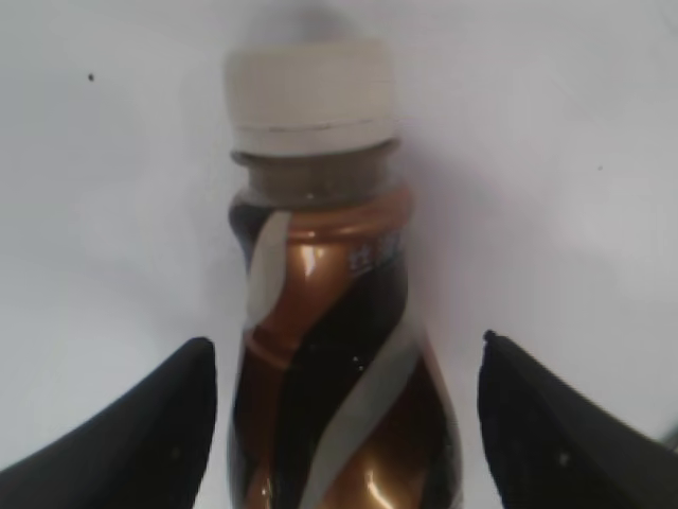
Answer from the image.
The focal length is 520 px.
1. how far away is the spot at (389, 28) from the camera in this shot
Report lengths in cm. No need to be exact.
Roughly 12 centimetres.
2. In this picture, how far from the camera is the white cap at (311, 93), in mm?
Maybe 85 millimetres.
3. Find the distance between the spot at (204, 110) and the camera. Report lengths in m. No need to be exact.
0.12 metres or so.
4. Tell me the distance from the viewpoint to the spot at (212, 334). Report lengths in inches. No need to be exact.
I'd estimate 6 inches.
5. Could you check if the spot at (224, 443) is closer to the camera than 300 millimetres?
yes
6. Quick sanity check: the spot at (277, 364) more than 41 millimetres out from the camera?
yes
